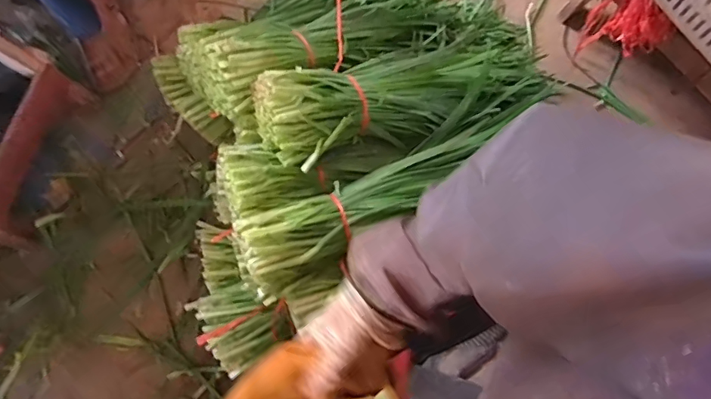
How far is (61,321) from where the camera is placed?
0.973 metres

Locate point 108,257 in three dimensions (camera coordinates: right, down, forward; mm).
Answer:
(-458, 107, 979)

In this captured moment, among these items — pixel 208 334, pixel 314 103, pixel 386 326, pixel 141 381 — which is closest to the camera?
pixel 386 326

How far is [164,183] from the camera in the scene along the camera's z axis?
99.4 centimetres

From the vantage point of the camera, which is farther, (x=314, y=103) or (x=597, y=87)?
(x=597, y=87)

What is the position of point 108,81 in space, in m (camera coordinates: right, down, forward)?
(-0.495, -0.239, 1.048)

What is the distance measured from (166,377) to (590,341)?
869 millimetres

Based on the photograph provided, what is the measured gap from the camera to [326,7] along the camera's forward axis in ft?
2.619

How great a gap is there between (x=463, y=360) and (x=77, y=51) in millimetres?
906

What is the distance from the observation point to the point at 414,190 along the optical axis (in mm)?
629

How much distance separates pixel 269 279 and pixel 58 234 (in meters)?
0.619

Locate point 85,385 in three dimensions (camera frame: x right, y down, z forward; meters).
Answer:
(-0.487, 0.338, 0.962)

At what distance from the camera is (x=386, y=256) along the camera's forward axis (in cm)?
42.1

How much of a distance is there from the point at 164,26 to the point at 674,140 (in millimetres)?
1071

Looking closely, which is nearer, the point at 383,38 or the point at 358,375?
the point at 358,375

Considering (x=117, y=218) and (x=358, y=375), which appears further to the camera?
(x=117, y=218)

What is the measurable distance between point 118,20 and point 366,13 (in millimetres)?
556

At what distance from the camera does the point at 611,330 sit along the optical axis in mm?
232

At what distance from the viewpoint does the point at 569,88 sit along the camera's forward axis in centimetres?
98.5

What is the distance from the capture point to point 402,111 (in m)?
0.674

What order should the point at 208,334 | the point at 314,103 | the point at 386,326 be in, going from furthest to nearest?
the point at 208,334 → the point at 314,103 → the point at 386,326

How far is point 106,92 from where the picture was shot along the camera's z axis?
1.048 meters

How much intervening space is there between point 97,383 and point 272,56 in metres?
0.694
